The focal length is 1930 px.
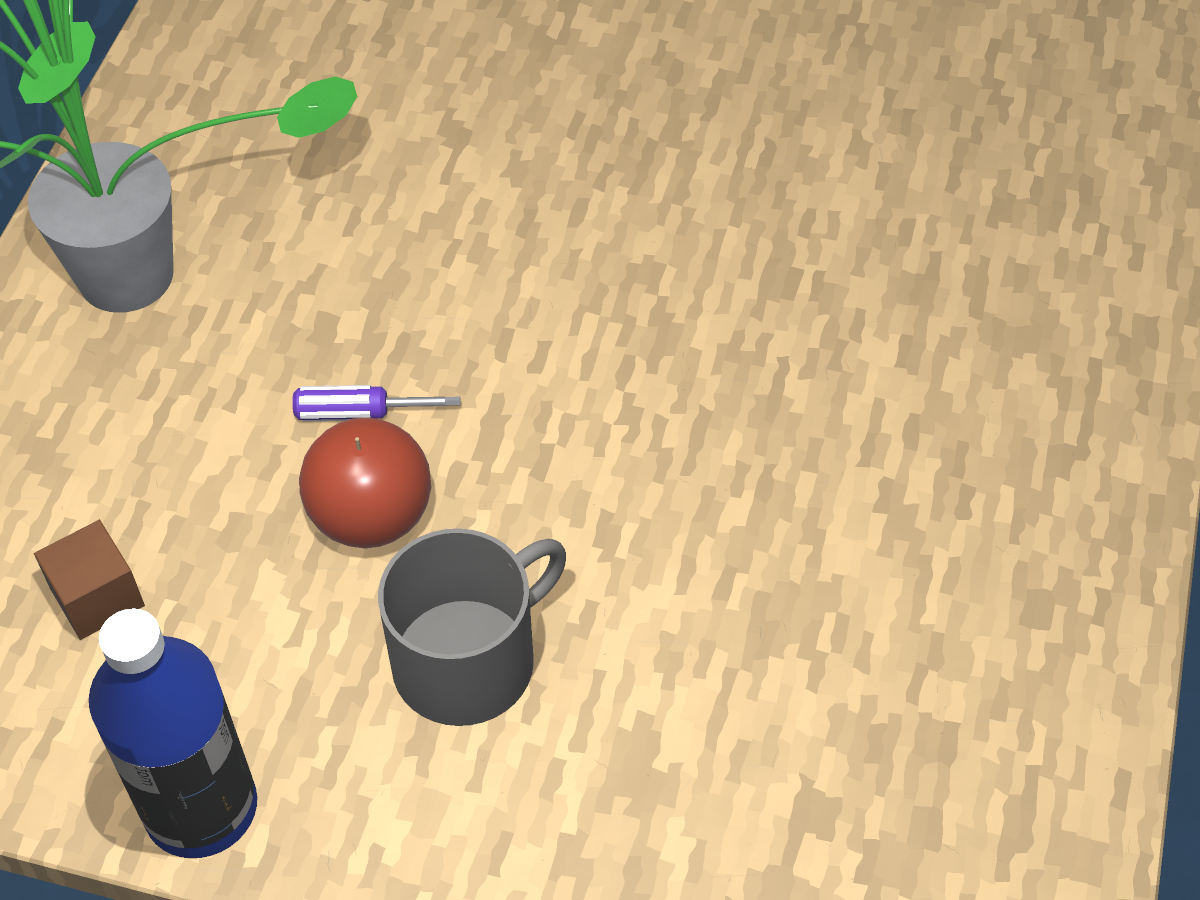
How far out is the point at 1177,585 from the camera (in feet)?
3.97

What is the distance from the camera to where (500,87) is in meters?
1.46

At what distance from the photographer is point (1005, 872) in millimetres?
1102

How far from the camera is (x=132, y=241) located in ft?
4.16

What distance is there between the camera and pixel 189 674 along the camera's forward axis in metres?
0.99

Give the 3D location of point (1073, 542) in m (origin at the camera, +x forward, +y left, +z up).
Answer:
(1.228, -0.301, -0.059)

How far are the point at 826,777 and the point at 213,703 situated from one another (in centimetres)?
36.3

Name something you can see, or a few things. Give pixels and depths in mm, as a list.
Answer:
- mug (460, 615): 1194 mm
- screwdriver (354, 402): 1267 mm

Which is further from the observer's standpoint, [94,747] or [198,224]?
[198,224]

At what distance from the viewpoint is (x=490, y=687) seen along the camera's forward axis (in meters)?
1.13

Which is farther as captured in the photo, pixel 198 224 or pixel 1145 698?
pixel 198 224

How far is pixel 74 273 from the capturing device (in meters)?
1.30

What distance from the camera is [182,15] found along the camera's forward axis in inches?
59.27

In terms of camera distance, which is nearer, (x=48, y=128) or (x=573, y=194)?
(x=573, y=194)

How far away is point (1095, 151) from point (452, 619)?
23.72 inches

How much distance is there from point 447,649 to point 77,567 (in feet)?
0.75

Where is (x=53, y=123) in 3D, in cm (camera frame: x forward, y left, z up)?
(231.5, 65.5, 39.1)

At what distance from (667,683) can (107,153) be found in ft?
1.72
